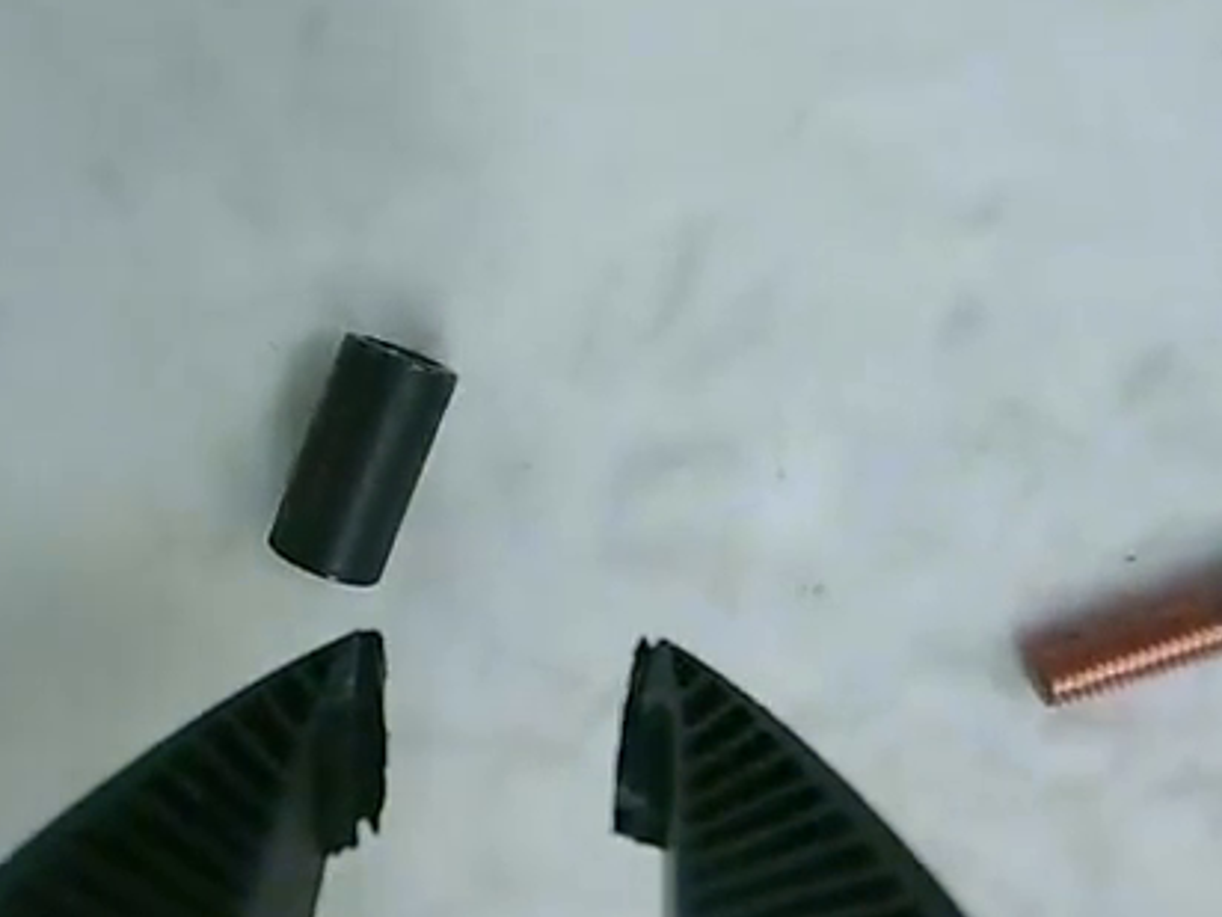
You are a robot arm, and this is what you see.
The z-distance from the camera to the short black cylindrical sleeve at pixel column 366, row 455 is 18.8 cm.
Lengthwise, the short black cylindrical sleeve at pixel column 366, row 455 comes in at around 3.5 cm.
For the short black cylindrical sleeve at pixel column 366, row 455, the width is 1.8 cm.
